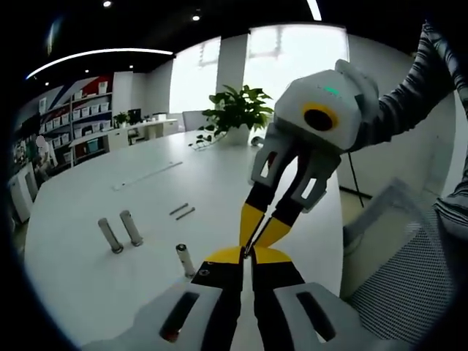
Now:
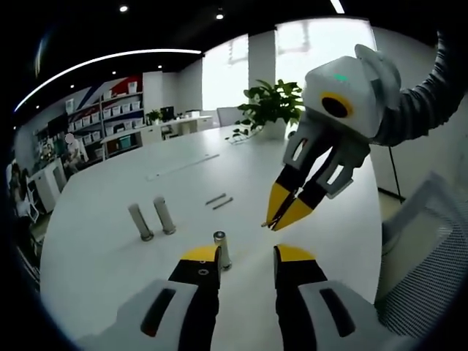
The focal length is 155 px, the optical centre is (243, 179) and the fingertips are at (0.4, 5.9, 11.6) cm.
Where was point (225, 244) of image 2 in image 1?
[188, 256]
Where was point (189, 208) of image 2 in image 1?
[154, 219]
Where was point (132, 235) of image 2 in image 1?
[103, 248]
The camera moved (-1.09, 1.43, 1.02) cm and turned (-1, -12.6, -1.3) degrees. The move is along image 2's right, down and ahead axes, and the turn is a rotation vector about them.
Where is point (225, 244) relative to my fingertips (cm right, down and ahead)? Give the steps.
In image 1: (188, 256)
Lens distortion: too large to triangulate
Depth ≈ 16.2 cm
Right of the camera ≈ -2.0 cm
Down from the camera ≈ 7.3 cm
Offset = (right, down, depth) - fingertips = (-2.0, 7.3, 16.2) - (0.4, 5.9, 11.6) = (-2.4, 1.4, 4.6) cm
Is that point where the fingertips would close? no
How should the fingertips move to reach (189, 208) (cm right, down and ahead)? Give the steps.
In image 1: (154, 219)
Lens distortion: too large to triangulate
Depth ≈ 29.9 cm
Right of the camera ≈ -11.1 cm
Down from the camera ≈ 6.0 cm
Offset = (right, down, depth) - fingertips = (-11.1, 6.0, 29.9) - (0.4, 5.9, 11.6) = (-11.5, 0.1, 18.3) cm
Is that point where the fingertips would close? no
